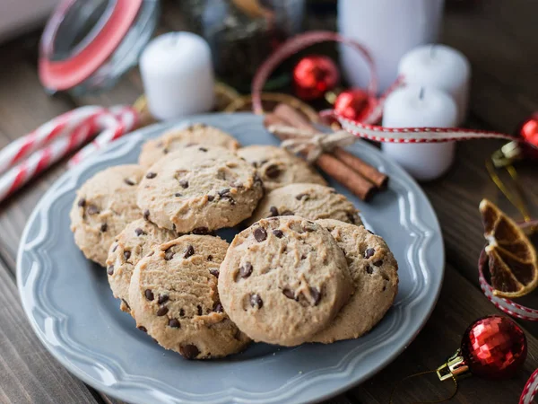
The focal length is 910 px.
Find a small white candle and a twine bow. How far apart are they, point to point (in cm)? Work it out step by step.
Small white candle: pixel (421, 117), depth ≈ 54.5 cm
Twine bow: pixel (312, 141), depth ≈ 54.1 cm
Gap in the image plane ≈ 6.8 cm
Depth gap = 54.5 − 54.1 = 0.4 cm
Straight-line distance = √(gap in the image plane² + depth gap²) = √(6.8² + 0.4²) = 6.8 cm
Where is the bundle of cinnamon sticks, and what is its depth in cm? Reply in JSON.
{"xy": [334, 159], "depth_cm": 54.4}
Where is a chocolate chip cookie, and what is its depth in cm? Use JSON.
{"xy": [283, 280], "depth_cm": 43.6}
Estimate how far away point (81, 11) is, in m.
0.652
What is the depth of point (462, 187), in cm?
56.8
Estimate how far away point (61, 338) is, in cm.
46.3
